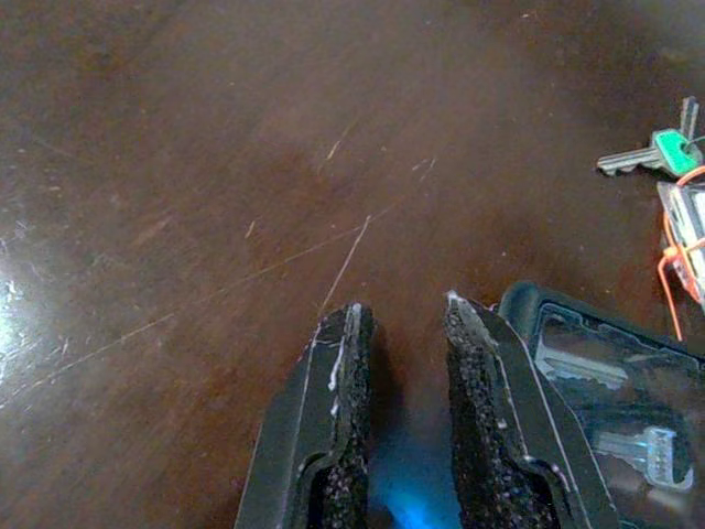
Question: Estimate the distance between the camera and the keys at pixel (660, 154). [cm] Use a full sentence.
Answer: From the viewpoint of this photo, the keys at pixel (660, 154) are 18.9 centimeters away.

Question: I'm trying to tell which is farther from the camera, pixel (183, 186) or pixel (659, 398). Use a full sentence.
Answer: Depth comparison of pixel (183, 186) and pixel (659, 398): the farther is pixel (659, 398).

Question: How long would a straight line from pixel (173, 364) to the keys at pixel (660, 154) be in cm? Use a full sentence.
Answer: The distance of pixel (173, 364) from the keys at pixel (660, 154) is about 20.3 centimeters.

Question: When you look at this photo, can you tell me which of the two, pixel (461, 492) or pixel (598, 345), is positioned farther away from the camera that took it? Use a full sentence.
Answer: From the camera's viewpoint, the farther of pixel (461, 492) and pixel (598, 345) is pixel (598, 345).

Question: Checking: how far is pixel (177, 73) from my camera right now in cm? Use a full sentence.
Answer: From where the picture was taken, pixel (177, 73) is about 13.6 centimeters away.

